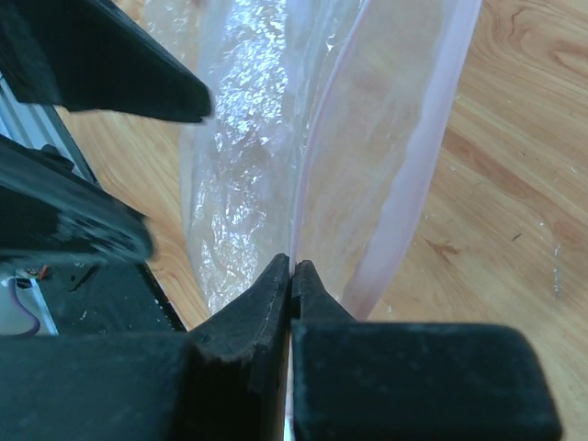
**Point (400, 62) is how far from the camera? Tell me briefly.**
Close to 12.6 inches.

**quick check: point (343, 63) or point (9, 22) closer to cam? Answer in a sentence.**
That's point (9, 22).

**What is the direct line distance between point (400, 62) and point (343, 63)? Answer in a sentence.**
They're about 1.9 inches apart.

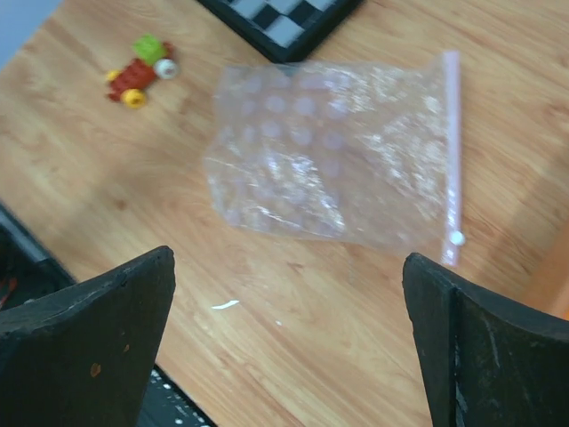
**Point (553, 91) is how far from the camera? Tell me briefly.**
Close to 17.9 inches.

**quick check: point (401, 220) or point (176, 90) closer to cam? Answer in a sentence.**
That's point (401, 220).

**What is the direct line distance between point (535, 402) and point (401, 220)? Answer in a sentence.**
They're about 16.2 inches apart.

